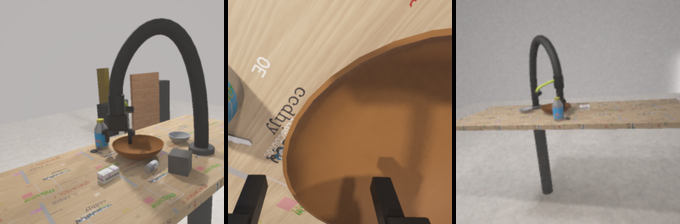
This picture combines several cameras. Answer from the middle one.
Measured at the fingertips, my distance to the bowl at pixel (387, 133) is 7.6 cm.
